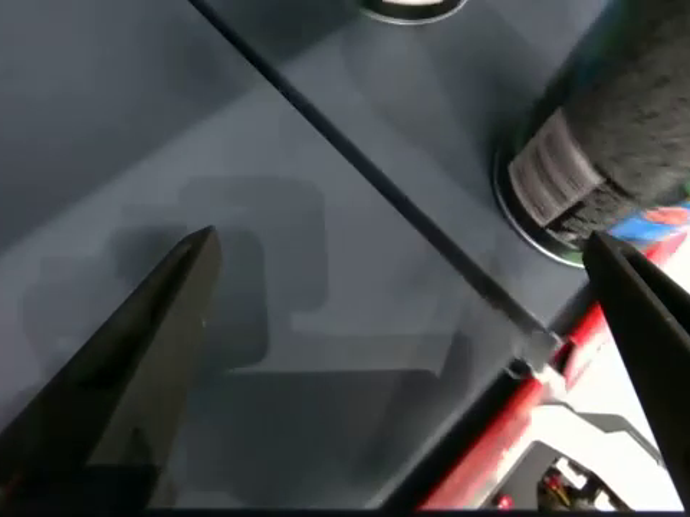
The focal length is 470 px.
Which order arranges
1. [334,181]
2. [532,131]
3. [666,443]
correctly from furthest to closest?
1. [334,181]
2. [532,131]
3. [666,443]

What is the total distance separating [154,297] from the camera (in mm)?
97

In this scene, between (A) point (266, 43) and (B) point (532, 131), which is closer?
(B) point (532, 131)

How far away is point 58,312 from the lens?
0.154m

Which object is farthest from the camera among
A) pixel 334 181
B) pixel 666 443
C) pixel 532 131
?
pixel 334 181

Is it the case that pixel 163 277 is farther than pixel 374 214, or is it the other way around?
pixel 374 214

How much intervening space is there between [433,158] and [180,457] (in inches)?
5.25

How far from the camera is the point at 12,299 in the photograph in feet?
0.508

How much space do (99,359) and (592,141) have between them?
121 mm

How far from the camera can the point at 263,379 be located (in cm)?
15.0

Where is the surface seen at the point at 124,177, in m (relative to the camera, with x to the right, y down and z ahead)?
(-0.077, -0.028, 0.172)

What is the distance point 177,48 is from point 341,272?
113mm

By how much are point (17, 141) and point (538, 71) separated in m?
0.203

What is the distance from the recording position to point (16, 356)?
0.488ft

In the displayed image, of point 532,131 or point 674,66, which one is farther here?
point 532,131

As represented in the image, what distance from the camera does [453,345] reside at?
0.515ft

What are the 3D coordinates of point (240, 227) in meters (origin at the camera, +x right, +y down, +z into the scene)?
(-0.036, -0.011, 0.167)

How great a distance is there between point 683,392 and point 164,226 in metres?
0.153

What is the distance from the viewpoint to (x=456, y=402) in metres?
0.150

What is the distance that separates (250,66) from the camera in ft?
0.628

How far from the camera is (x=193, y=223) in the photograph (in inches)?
6.57

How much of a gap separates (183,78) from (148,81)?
0.042ft

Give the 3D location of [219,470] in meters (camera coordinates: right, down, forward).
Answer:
(-0.037, 0.062, 0.141)
